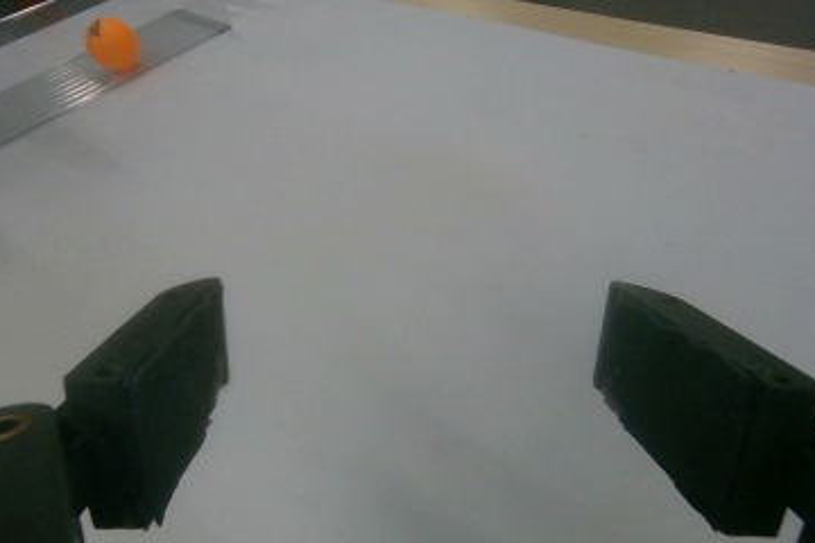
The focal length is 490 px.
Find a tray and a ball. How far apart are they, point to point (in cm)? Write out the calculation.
Tray: at (32, 96), depth ~ 40.9 cm
Ball: at (112, 41), depth ~ 39.5 cm
Gap in the image plane ~ 8.4 cm
Depth gap = 40.9 - 39.5 = 1.4 cm
Total distance = sqrt(gap in the image plane**2 + depth gap**2) = sqrt(8.4**2 + 1.4**2) = 8.5 cm
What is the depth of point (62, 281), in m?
0.263
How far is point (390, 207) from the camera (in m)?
0.275
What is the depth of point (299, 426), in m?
0.195
